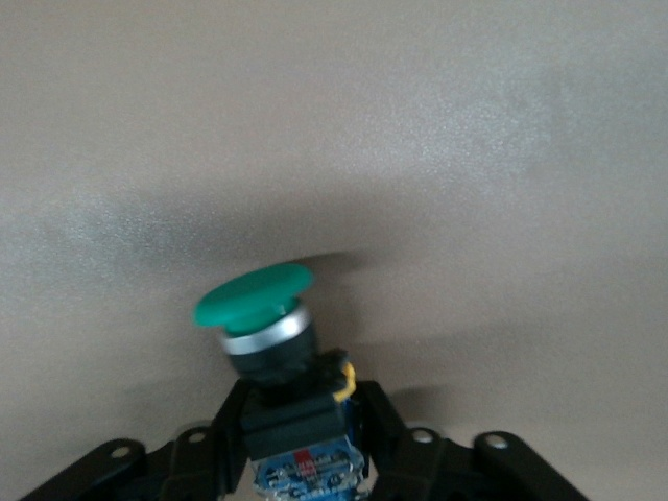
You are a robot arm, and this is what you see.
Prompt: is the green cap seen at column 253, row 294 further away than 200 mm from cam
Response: No

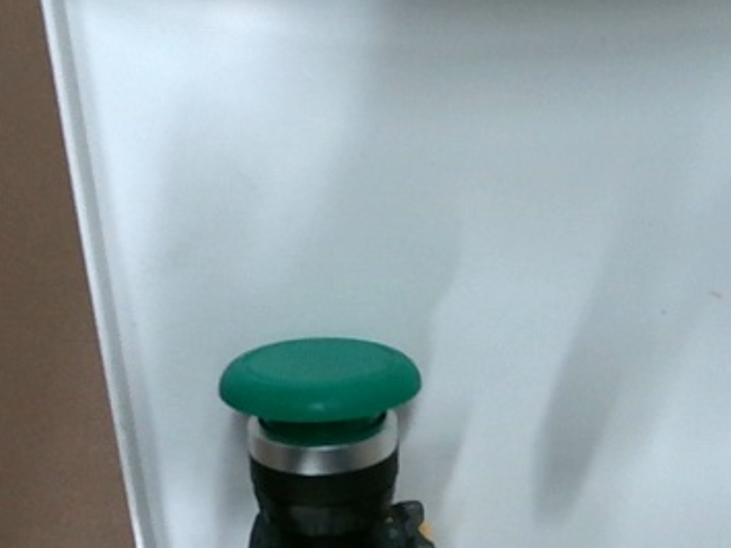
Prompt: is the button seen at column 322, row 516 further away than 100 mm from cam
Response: Yes

